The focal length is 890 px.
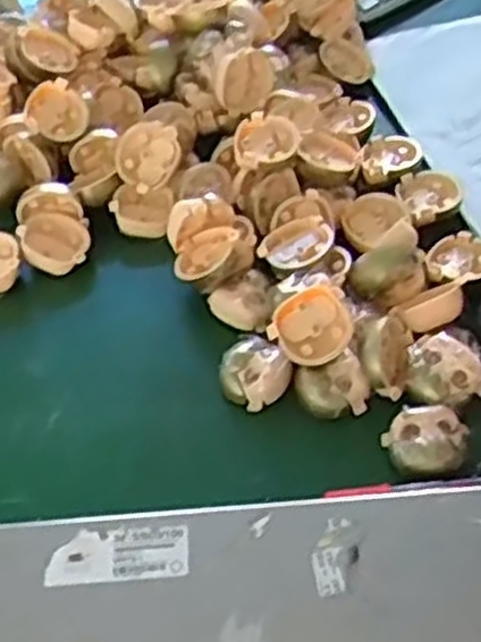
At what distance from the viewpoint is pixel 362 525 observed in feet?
1.574

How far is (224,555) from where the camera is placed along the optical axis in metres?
0.476

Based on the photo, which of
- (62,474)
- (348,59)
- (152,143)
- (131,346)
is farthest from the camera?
(348,59)

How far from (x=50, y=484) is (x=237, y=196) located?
25.9cm

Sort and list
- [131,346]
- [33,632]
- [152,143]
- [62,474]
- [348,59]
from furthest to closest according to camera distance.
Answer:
[348,59], [152,143], [131,346], [62,474], [33,632]

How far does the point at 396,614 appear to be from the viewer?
0.450 metres

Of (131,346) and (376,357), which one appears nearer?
(376,357)

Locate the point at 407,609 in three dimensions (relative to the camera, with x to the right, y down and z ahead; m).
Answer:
(0.087, 0.150, 0.450)

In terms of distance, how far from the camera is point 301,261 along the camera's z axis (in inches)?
24.10

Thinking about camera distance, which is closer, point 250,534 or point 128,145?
point 250,534

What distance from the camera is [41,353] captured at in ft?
2.023

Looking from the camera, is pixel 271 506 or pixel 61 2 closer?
pixel 271 506

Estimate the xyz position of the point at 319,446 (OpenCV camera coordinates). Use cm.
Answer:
(5.0, 7.9, 55.5)

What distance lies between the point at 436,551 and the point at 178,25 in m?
0.489

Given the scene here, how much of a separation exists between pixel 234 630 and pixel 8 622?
12.2 cm

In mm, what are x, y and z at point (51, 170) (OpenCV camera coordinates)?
(-149, -117, 711)

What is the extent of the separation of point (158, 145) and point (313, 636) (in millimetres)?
389

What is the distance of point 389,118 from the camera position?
748 mm

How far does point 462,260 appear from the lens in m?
0.629

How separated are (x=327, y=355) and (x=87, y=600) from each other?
0.207 m

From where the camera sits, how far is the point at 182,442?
0.569m

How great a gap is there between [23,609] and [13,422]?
0.146 metres

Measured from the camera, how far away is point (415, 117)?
2.428 feet
